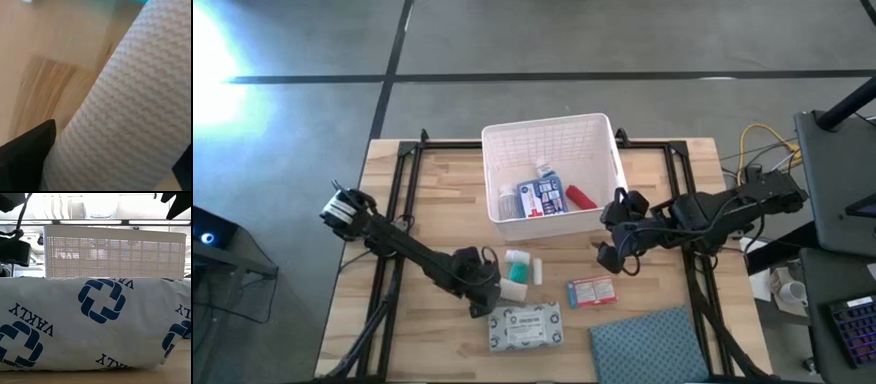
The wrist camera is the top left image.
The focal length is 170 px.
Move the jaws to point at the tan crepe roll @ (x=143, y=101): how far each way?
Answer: That's 1.0 cm to the right and 3.1 cm up.
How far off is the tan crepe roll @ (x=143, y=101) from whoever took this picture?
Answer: 6.8 cm.
